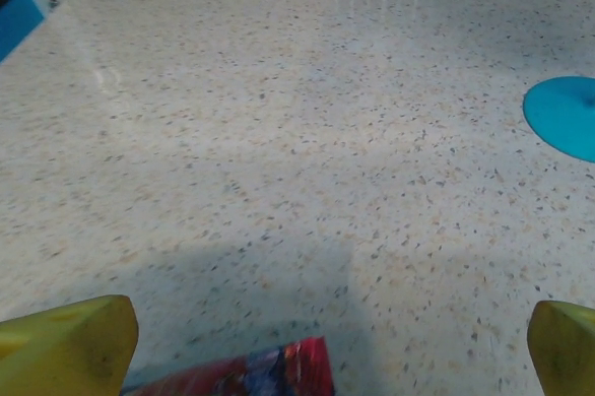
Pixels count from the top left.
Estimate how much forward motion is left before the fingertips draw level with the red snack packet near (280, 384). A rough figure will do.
It's 2 cm.
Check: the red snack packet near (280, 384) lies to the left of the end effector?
yes
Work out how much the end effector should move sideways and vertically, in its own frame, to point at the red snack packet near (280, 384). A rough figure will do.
It's 2 cm left and 5 cm down.
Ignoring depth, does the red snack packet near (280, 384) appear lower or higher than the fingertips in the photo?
The red snack packet near (280, 384) is lower in the photo.
